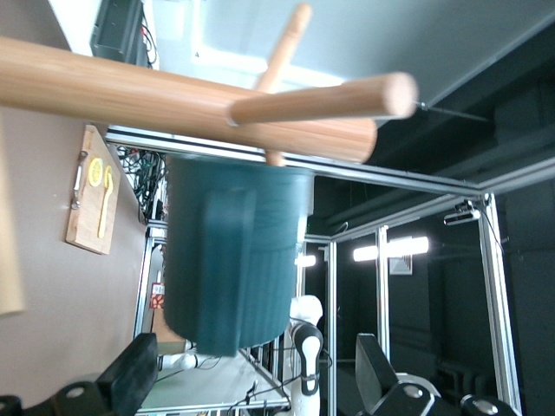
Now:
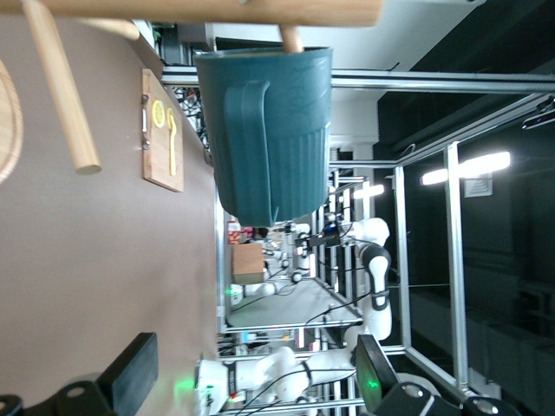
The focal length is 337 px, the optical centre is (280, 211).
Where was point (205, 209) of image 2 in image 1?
[130, 270]
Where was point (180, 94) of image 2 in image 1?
[123, 151]
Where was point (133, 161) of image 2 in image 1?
[56, 222]
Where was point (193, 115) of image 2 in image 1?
[133, 173]
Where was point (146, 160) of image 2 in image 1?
[72, 221]
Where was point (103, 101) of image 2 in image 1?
[33, 156]
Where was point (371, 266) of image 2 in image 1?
[303, 347]
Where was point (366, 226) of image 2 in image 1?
[301, 304]
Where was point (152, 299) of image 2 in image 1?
[47, 388]
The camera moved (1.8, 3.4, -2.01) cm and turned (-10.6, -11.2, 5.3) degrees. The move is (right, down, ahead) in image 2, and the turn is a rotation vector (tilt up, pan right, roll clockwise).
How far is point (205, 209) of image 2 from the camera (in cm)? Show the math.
Match in image 1: (130, 270)
Lens distortion: small
Without the rotation = (130, 270) rotated by (10.6, 11.2, -5.3) degrees = (208, 215)
Disparity in y = 215 - 209 = 6 px, too small to triangulate
Estimated depth ≈ 165.1 cm
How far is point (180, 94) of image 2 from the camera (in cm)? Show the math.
Match in image 1: (123, 151)
Lens distortion: small
Without the rotation = (123, 151) rotated by (10.6, 11.2, -5.3) degrees = (185, 102)
Disparity in y = 102 - 94 = 8 px, too small to triangulate
Estimated depth ≈ 111.3 cm
